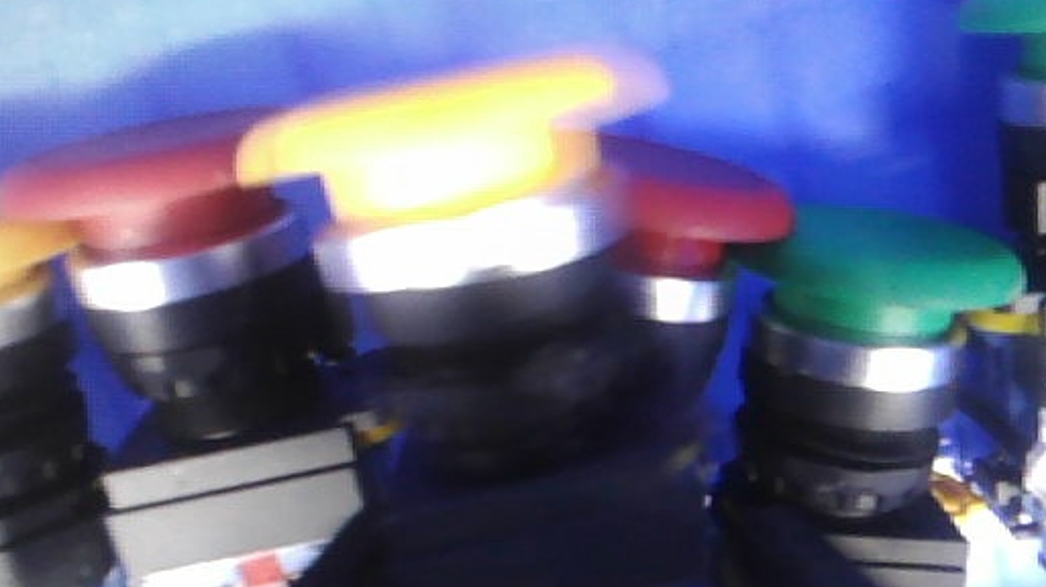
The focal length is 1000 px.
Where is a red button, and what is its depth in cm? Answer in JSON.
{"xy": [149, 190], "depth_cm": 11.3}
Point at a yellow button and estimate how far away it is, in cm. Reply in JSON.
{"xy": [449, 145], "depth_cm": 9.6}
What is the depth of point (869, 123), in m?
0.148
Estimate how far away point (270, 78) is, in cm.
14.0
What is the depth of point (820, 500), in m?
0.134
